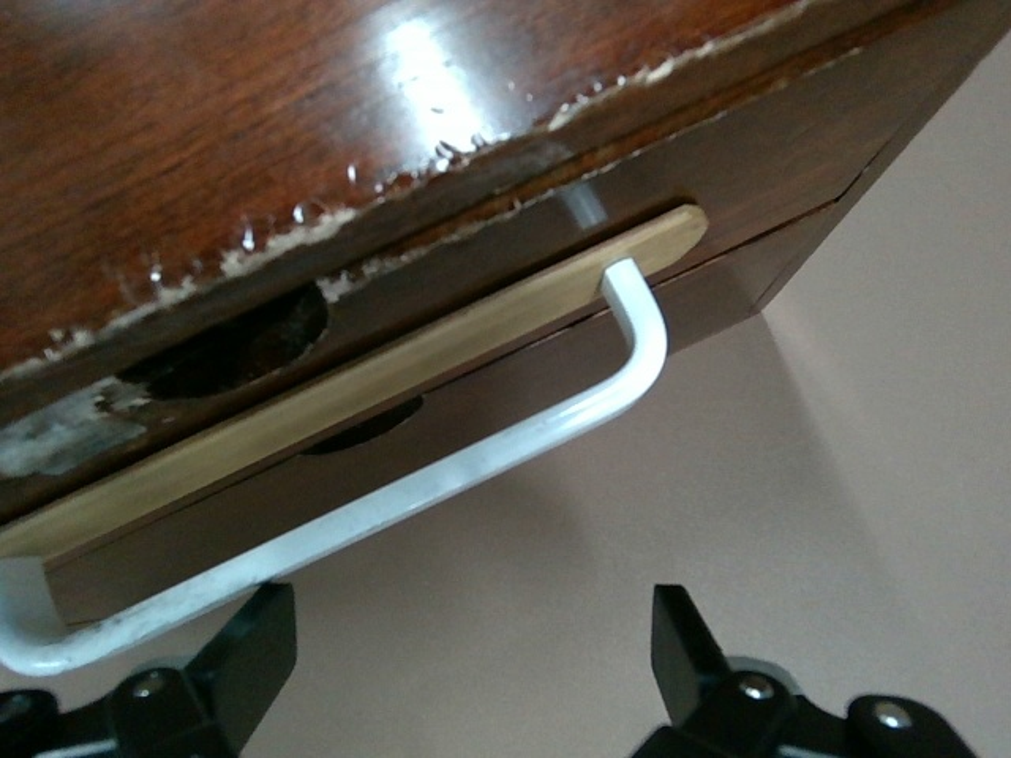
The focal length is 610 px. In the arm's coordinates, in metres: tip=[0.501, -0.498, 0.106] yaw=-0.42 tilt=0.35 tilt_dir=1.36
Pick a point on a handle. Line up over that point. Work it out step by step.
Handle: at (37, 646)
Where the gripper would land: (509, 588)
Gap right in the image ~ -0.090 m
Gap up in the image ~ -0.001 m
Image right, in the arm's axes = (cos(yaw), sin(yaw)) = (cos(-0.42), sin(-0.42)) = (0.913, -0.408)
Image up, in the arm's axes = (-sin(yaw), cos(yaw)) = (0.408, 0.913)
Move = gap right * image right + gap up * image up = -0.090 * (0.913, -0.408) + (-0.001) * (0.408, 0.913) = (-0.083, 0.036) m
Goal = tip + move = (0.501, -0.498) + (-0.083, 0.036) = (0.418, -0.462) m
Length of the move = sqrt((-0.083)**2 + 0.036**2) = 0.090 m
Lined up already (within 0.02 m)? 0.090 >= 0.02, so no
